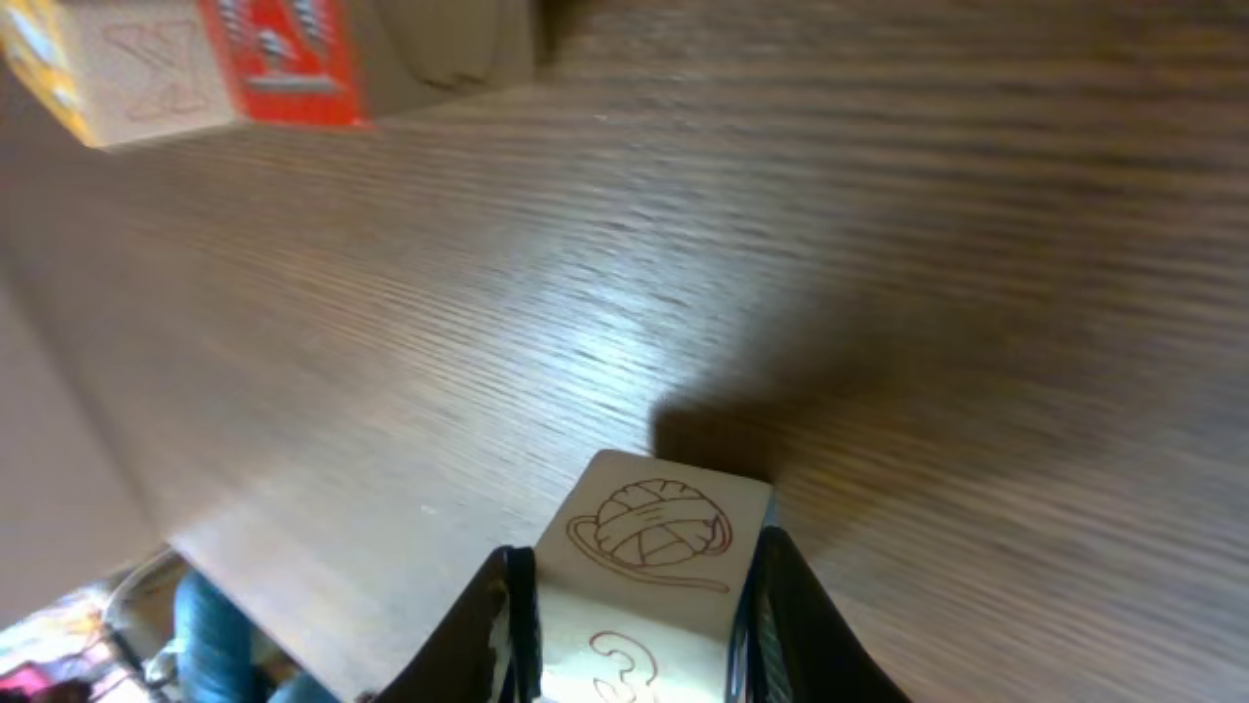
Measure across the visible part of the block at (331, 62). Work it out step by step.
Actual span ≈ 4.0 cm
Opposite edges: (223, 62), (533, 62)
Apparent span = 533 − 223 = 310 px
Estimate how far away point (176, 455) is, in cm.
38.8
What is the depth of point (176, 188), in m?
0.197
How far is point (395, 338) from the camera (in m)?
0.154
